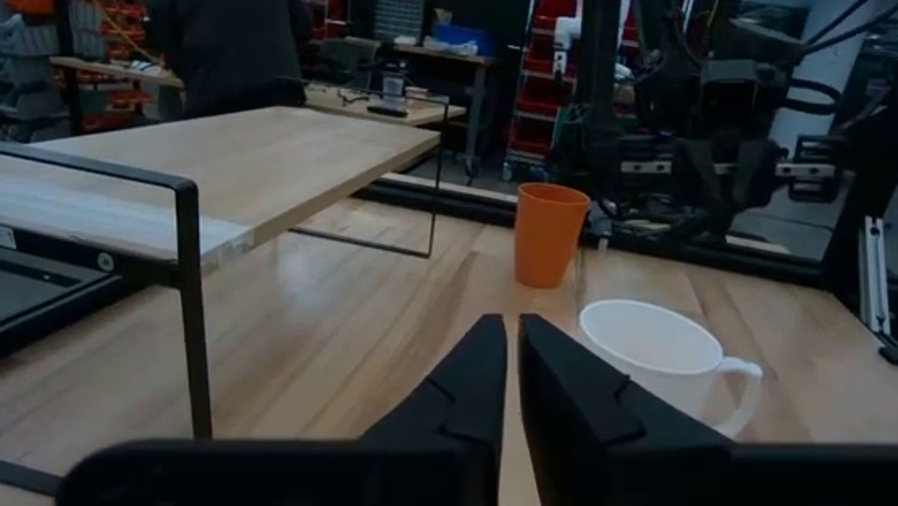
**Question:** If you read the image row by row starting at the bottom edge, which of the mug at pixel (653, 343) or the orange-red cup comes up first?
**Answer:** the mug

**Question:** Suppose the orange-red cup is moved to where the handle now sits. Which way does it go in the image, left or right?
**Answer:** right

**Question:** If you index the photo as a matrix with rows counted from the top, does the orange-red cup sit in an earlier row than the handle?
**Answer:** yes

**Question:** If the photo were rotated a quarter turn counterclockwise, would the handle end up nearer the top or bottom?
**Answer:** top

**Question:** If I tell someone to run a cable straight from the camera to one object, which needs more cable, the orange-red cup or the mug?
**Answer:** the orange-red cup

